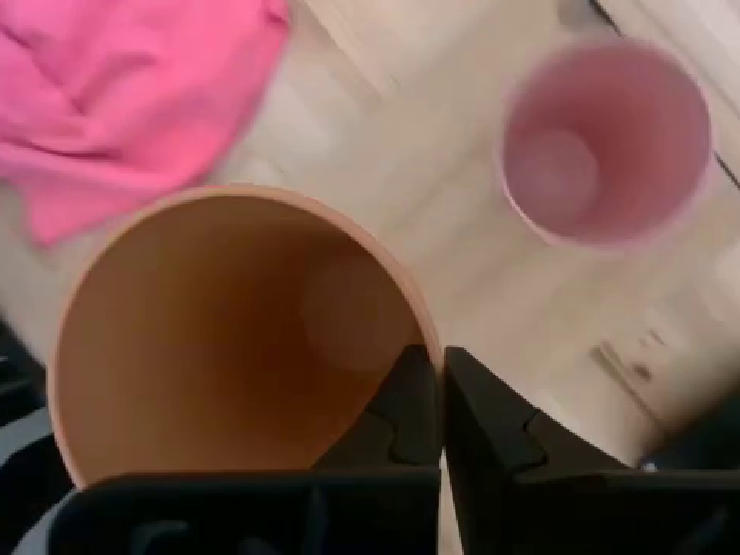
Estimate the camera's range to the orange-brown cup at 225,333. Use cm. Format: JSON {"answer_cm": 15.8}
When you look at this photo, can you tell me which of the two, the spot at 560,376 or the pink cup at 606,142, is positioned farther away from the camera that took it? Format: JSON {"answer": "spot at 560,376"}
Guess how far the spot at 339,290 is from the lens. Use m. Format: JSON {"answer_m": 0.185}
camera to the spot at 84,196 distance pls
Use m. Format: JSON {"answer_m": 0.377}
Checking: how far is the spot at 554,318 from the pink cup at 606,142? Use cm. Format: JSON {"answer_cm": 10.4}
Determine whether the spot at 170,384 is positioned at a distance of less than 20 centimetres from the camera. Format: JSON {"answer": true}
